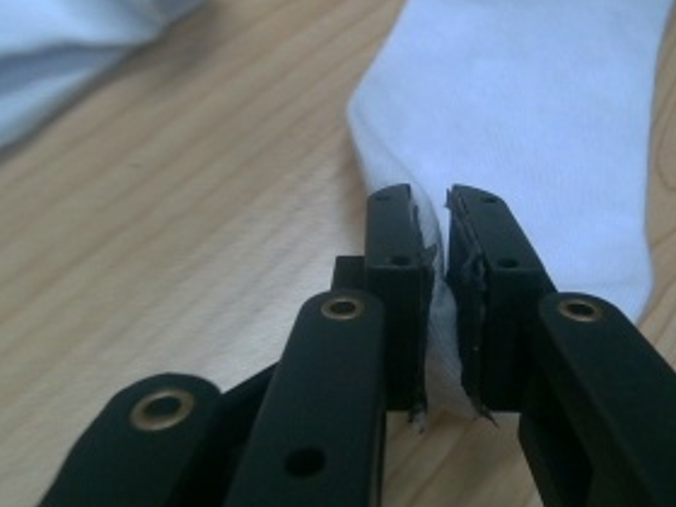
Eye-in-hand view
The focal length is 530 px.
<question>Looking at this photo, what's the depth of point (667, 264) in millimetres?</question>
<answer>~125 mm</answer>
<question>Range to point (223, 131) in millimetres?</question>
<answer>~138 mm</answer>
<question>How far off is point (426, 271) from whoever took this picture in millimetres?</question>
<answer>~86 mm</answer>
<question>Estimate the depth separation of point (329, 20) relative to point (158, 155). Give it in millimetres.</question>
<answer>~25 mm</answer>
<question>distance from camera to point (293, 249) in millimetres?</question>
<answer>~124 mm</answer>
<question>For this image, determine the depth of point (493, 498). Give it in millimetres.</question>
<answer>~100 mm</answer>
